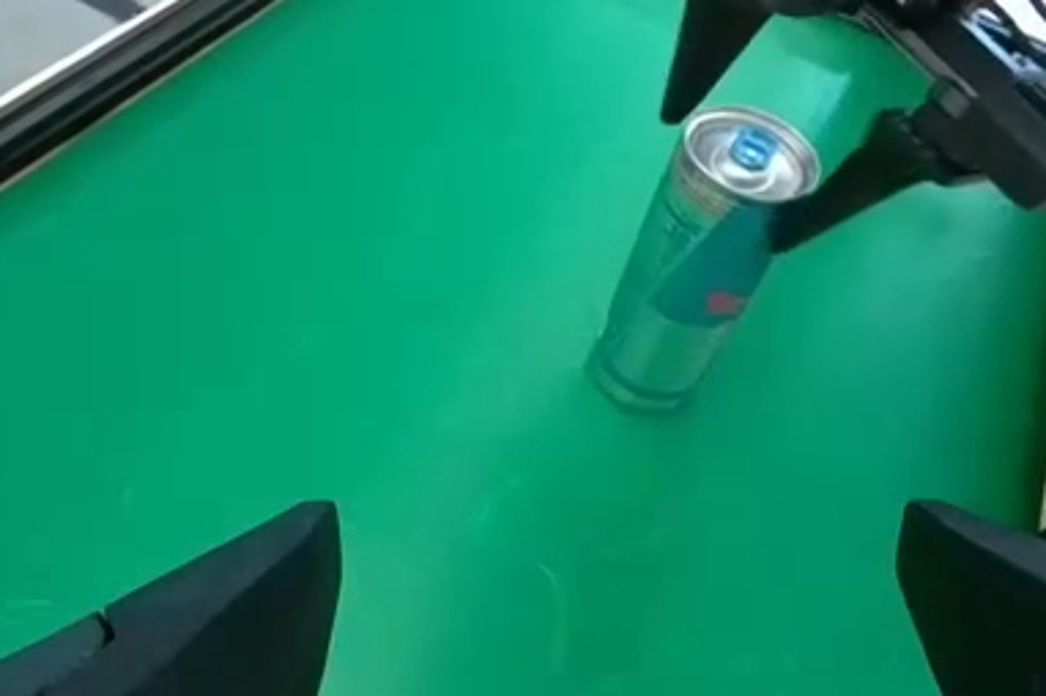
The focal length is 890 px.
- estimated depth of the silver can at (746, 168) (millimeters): 314
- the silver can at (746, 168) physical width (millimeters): 50
